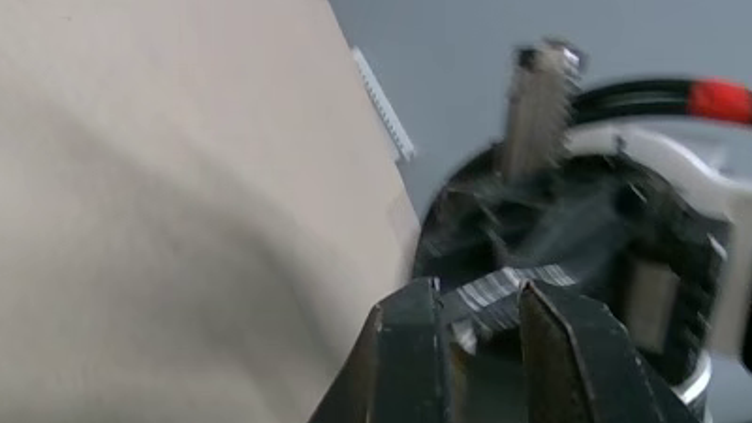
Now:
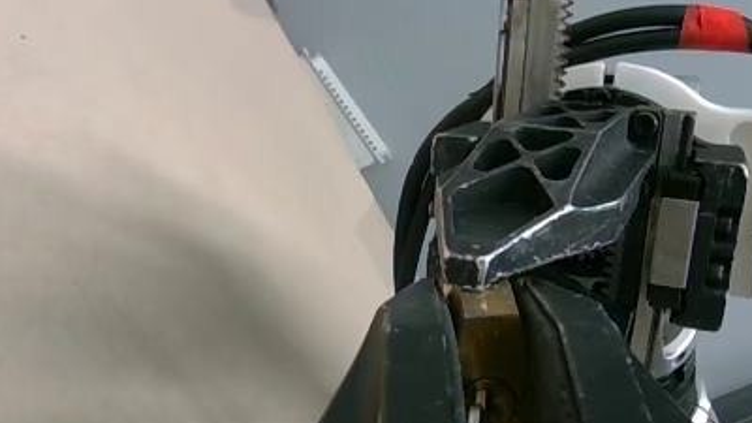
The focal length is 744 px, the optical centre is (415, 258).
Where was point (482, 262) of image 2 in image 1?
moved
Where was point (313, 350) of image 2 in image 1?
[340, 315]
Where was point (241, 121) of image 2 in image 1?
[291, 88]
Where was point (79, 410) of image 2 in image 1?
[133, 322]
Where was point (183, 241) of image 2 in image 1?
[233, 188]
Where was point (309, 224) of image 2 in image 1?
[344, 198]
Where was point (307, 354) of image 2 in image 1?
[335, 317]
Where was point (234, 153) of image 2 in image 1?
[283, 116]
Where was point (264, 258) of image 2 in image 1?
[302, 220]
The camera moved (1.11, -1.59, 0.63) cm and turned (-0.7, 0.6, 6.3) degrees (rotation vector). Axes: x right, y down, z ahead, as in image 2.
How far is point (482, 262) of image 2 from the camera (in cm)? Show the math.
Same point in image 1: it moved, so can't triangulate
Depth ≈ 9.4 cm
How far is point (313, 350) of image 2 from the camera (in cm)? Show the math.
Same point in image 1: (340, 315)
Lens distortion: small
With the camera's turn undone = (340, 315) rotated by (0.7, -0.6, -6.3) degrees = (338, 314)
Shift in y = 314 − 350 = -36 px
Pixels from centre = 314 − 258 = 56 px
Depth = (focal length × move down − pixels from centre × move ahead) ÷ shift = (744 × (-1.59) − 56 × 0.63) ÷ (-36) = (-1182.96 − 35.28) ÷ (-36) = -1218.24 ÷ (-36) = 33.8 cm
